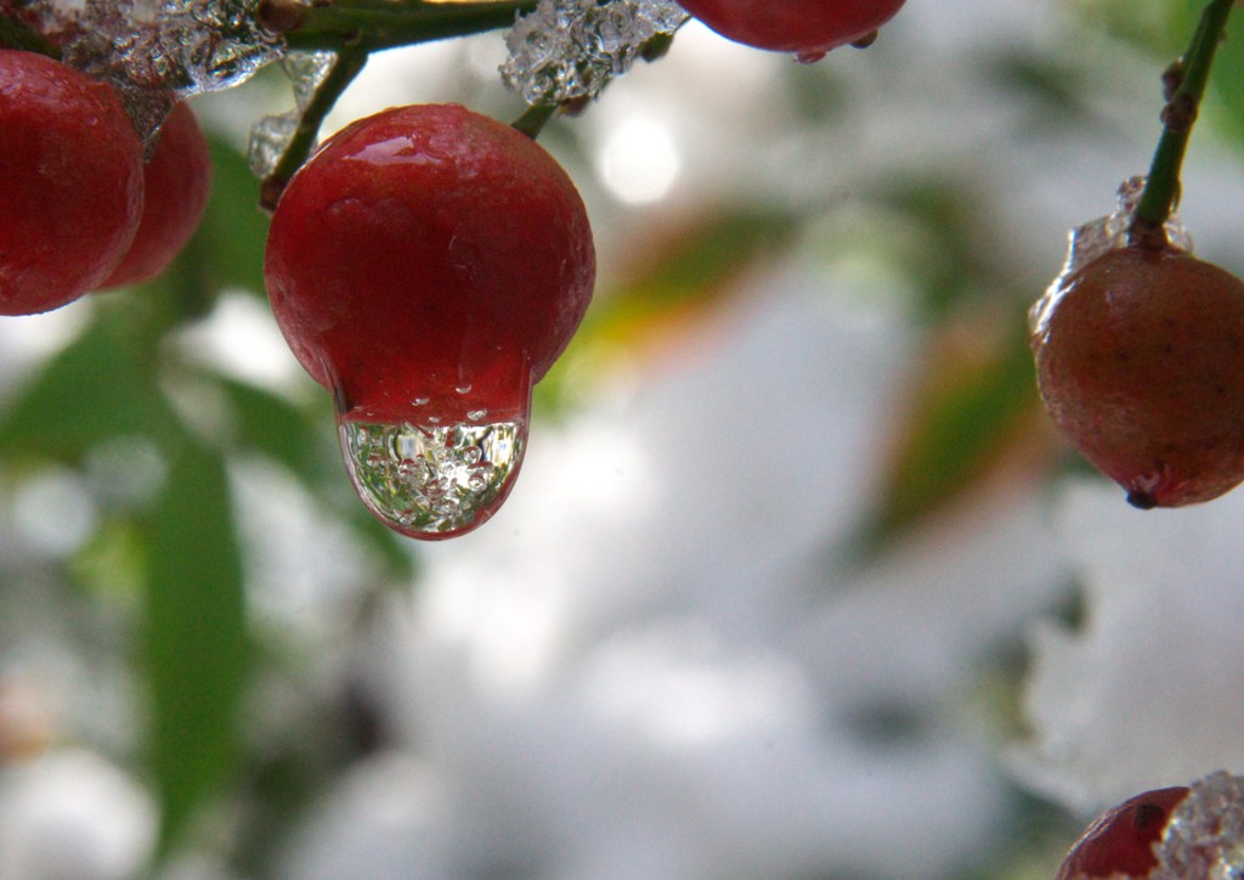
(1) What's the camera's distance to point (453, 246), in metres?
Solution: 0.055 m
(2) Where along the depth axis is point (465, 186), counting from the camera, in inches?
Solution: 2.2 in
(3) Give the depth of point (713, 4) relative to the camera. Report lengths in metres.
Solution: 0.053 m
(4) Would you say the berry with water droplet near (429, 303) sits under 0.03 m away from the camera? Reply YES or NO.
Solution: NO
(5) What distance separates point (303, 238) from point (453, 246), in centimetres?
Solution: 0.4 cm
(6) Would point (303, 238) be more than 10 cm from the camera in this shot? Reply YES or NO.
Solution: NO
